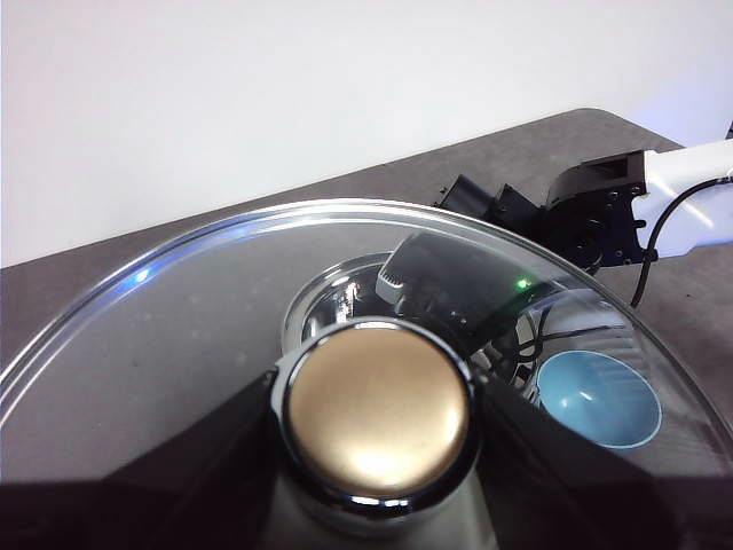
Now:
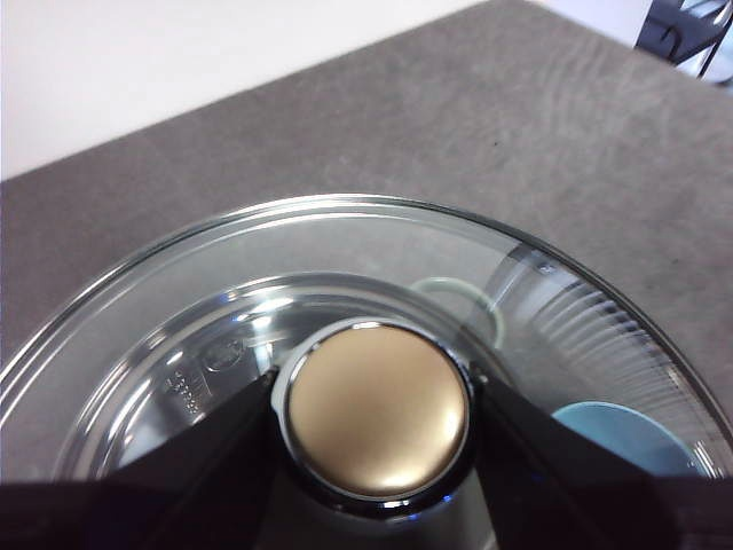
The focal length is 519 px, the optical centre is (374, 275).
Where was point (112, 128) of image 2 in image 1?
[293, 181]
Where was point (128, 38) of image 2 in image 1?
[315, 125]
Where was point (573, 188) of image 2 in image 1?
hidden
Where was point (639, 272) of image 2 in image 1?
[657, 299]
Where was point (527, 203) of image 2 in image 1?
hidden
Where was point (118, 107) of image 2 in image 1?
[300, 167]
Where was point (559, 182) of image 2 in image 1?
hidden
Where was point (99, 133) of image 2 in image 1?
[285, 183]
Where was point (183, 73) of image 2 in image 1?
[343, 149]
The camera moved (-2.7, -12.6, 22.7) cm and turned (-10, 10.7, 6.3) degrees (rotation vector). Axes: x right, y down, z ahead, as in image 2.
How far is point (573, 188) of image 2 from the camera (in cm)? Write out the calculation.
Match in image 1: hidden, so can't triangulate
Estimated depth ≈ 59.5 cm
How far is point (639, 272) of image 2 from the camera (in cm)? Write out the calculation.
Match in image 1: (657, 299)
Lens distortion: small
Without the rotation = (657, 299) rotated by (10, -10.7, -6.3) degrees = (540, 185)
Disparity in x = 540 - 639 = -99 px
Pixels from centre = 540 - 374 = 166 px
Depth = (focal length × move right - pixels from centre × move ahead) / disparity = (519 × (-2.7) - 166 × 22.7) / (-99) = (-1401.3 - 3768.2) / (-99) = -5169.5 / (-99) = 52.2 cm
